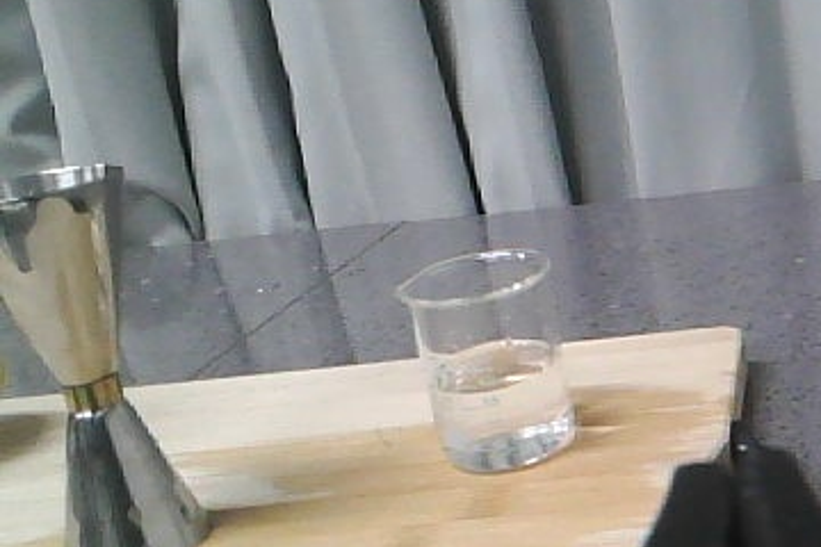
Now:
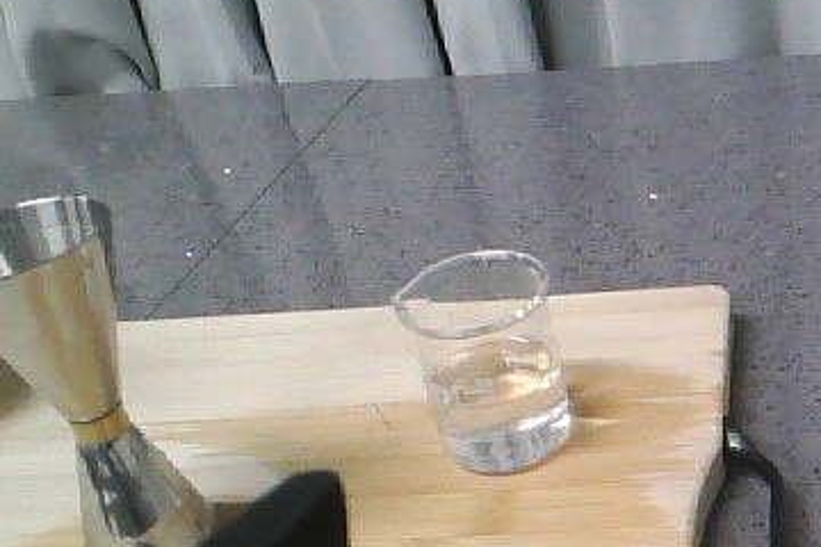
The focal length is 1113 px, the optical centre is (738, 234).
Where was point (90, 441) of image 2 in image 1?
[81, 410]
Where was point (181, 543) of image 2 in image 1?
[165, 525]
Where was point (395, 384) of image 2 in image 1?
[401, 413]
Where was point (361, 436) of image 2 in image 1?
[362, 454]
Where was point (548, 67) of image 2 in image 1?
[576, 203]
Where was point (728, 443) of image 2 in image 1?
[737, 443]
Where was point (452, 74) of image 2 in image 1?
[484, 212]
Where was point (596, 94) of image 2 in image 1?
[621, 217]
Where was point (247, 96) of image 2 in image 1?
[286, 240]
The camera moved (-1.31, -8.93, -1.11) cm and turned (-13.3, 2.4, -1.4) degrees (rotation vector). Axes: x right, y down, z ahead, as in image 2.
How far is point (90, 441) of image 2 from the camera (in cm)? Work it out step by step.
Same point in image 1: (81, 410)
Lens distortion: small
With the camera's turn undone = (81, 410) rotated by (13.3, -2.4, 1.4) degrees = (21, 134)
Disparity in y = 134 - 441 = -307 px
Pixels from centre = 134 - 234 = -100 px
Depth = (focal length * move down - pixels from centre * move ahead) / disparity = (1113 * (-8.93) - (-100) * (-1.11)) / (-307) = (-9939.09 - 111) / (-307) = -10050.09 / (-307) = 32.7 cm
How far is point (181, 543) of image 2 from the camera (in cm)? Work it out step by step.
Same point in image 1: (165, 525)
Lens distortion: small
With the camera's turn undone = (165, 525) rotated by (13.3, -2.4, 1.4) degrees = (120, 249)
Disparity in y = 249 - 543 = -294 px
Pixels from centre = 249 - 234 = 15 px
Depth = (focal length * move down - pixels from centre * move ahead) / disparity = (1113 * (-8.93) - 15 * (-1.11)) / (-294) = (-9939.09 - (-16.65)) / (-294) = -9922.44 / (-294) = 33.7 cm
